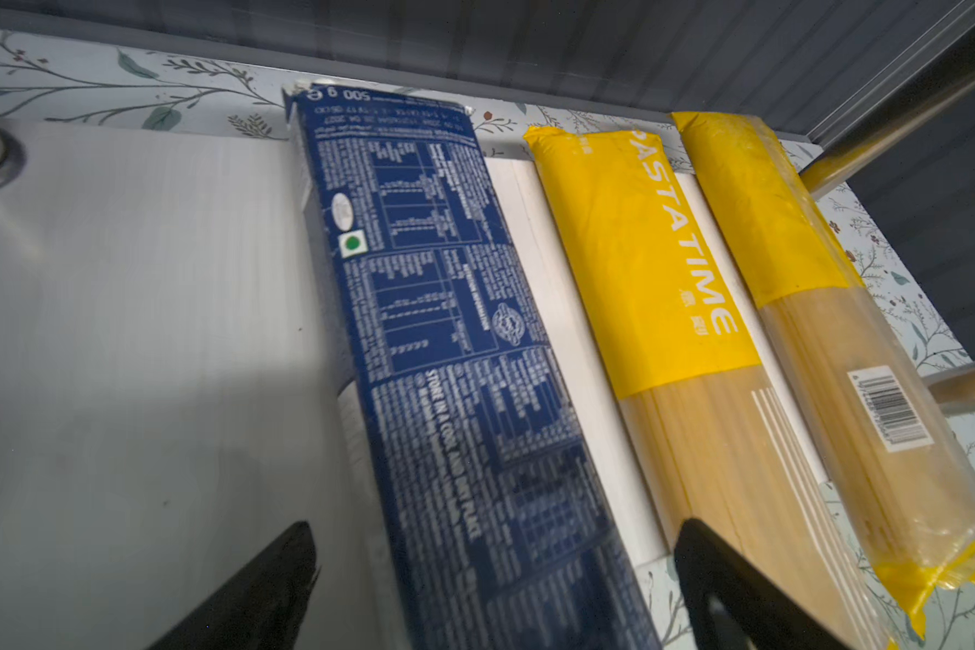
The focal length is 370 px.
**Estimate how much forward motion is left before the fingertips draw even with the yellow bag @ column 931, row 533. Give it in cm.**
4.6 cm.

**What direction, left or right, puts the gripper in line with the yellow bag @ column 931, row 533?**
Right, judging by the image.

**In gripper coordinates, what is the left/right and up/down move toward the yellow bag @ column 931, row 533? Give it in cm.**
Move the gripper 19.6 cm right and 6.3 cm down.

